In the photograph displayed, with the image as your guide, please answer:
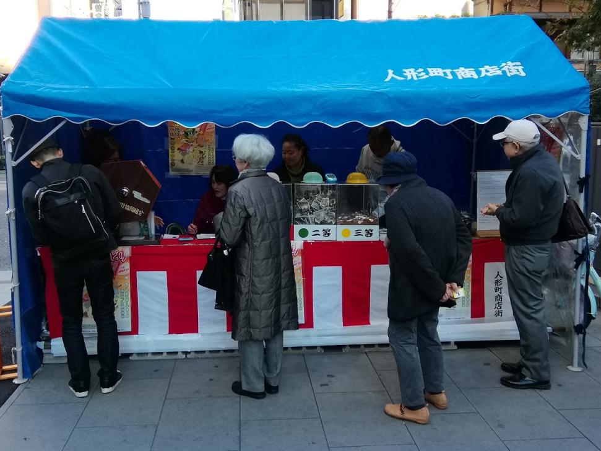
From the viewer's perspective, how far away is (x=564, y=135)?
3.96 meters

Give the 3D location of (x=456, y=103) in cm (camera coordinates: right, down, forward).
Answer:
(107, -84, 361)

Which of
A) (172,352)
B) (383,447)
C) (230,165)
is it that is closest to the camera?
(383,447)

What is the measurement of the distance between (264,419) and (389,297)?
3.64ft

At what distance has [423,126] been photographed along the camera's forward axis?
18.4 ft

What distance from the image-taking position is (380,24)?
14.8ft

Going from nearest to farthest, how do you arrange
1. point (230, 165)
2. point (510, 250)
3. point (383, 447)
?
1. point (383, 447)
2. point (510, 250)
3. point (230, 165)

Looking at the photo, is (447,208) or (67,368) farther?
(67,368)

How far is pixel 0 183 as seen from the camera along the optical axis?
1997 cm

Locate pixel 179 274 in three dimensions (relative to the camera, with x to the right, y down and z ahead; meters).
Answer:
(-0.95, 0.38, 4.14)

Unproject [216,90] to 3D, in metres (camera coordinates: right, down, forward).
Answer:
(-0.56, -0.91, 3.56)

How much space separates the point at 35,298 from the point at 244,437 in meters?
2.03

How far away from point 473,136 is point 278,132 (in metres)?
2.08

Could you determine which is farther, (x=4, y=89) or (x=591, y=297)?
(x=591, y=297)

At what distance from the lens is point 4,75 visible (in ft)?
12.3

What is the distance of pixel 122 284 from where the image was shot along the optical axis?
411cm

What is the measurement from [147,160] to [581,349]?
4.40 m

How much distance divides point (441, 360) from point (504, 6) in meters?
14.2

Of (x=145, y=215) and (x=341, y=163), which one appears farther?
(x=341, y=163)

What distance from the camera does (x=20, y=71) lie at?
11.7ft

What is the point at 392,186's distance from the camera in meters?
3.09

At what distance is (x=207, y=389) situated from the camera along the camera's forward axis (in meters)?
3.72

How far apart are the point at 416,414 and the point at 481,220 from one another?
186 centimetres
